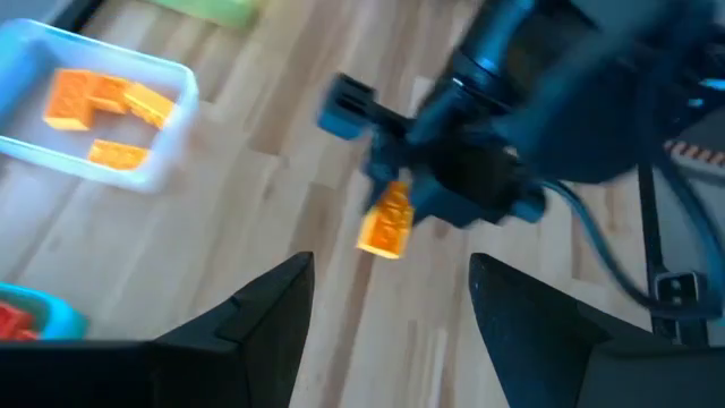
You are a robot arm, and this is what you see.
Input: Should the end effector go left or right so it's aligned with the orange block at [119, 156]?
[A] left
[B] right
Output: A
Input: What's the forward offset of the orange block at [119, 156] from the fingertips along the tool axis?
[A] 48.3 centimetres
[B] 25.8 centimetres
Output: B
